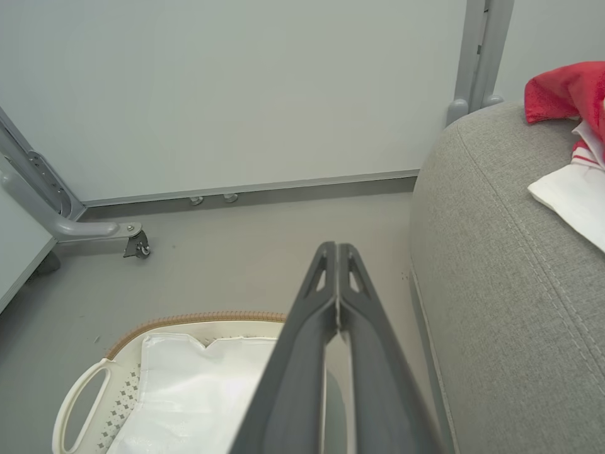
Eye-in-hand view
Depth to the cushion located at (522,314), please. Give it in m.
0.201 metres
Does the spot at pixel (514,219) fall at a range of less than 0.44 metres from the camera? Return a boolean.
true
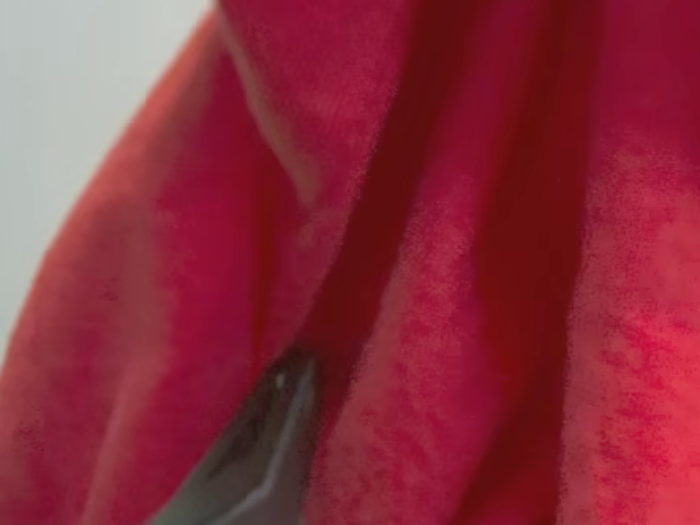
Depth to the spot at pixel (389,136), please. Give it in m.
0.087 metres
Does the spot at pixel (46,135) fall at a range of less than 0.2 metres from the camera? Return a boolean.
false
